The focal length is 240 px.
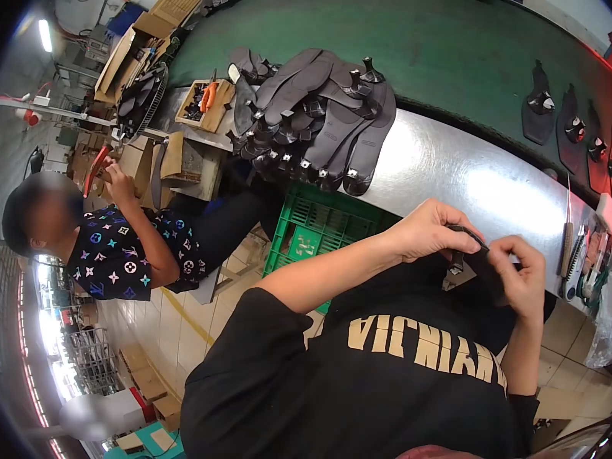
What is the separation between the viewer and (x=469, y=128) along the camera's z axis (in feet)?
1.085

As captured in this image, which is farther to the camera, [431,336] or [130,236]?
[130,236]

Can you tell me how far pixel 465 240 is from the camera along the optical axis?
223mm

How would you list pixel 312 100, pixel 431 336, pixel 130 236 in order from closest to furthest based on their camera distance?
1. pixel 431 336
2. pixel 312 100
3. pixel 130 236

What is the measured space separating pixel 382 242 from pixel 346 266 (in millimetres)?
56

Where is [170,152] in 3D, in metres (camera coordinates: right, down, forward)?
(-0.468, -0.262, 0.675)

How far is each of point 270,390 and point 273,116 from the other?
0.434m

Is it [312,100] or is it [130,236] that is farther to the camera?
[130,236]

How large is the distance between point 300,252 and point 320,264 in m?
0.424

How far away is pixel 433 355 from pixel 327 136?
0.387m

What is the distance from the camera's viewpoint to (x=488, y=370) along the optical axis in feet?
0.558

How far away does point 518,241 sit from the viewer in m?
0.195

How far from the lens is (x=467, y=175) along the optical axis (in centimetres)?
32.7

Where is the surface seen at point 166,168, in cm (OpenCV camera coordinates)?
(-47.7, -20.6, 67.7)

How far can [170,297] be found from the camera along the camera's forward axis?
7.404 ft

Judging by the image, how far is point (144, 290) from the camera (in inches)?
20.14

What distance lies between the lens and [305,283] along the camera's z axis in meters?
0.312

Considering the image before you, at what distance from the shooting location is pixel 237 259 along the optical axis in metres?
1.580

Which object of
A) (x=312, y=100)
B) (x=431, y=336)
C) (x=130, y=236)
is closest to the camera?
(x=431, y=336)

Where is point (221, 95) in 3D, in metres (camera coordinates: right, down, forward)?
(-0.246, -0.378, 0.555)

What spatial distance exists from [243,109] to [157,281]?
0.529 meters

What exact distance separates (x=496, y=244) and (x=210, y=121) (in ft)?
2.299
